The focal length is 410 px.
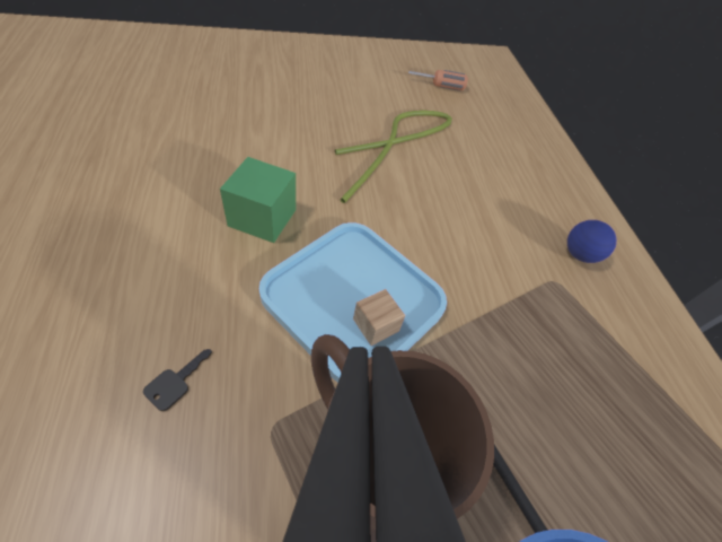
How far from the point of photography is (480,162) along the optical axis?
18.03 inches

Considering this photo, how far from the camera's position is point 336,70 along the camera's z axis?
21.12 inches

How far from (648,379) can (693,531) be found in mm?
101

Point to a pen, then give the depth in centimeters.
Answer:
(518, 494), 25.2 centimeters

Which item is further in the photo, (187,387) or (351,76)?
(351,76)

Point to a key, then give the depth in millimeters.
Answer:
(173, 383), 271 millimeters

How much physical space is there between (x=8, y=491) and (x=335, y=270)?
242mm

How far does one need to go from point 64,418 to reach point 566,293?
1.269ft

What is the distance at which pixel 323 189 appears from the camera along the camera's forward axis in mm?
402

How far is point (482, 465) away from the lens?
0.522 feet

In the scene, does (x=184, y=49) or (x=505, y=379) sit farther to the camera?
(x=184, y=49)

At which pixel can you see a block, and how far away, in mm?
(378, 316), 289 mm

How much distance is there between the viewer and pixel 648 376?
0.321m

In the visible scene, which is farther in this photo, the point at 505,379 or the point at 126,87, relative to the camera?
the point at 126,87

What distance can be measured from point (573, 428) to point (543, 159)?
31.0 cm

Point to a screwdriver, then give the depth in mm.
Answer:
(447, 79), 528 mm

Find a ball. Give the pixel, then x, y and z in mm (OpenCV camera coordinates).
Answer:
[591, 241], at (201, -26, 358)

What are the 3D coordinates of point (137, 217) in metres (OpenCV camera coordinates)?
(-0.193, -0.046, 0.353)

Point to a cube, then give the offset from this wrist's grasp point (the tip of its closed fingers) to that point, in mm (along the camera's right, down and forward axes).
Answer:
(260, 199), offset (-82, -86, 198)

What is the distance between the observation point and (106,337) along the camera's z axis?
11.31 inches

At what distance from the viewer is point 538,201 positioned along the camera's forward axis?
430 mm

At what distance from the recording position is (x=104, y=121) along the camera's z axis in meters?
0.421

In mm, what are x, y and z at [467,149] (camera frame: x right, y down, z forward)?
(122, -139, 469)
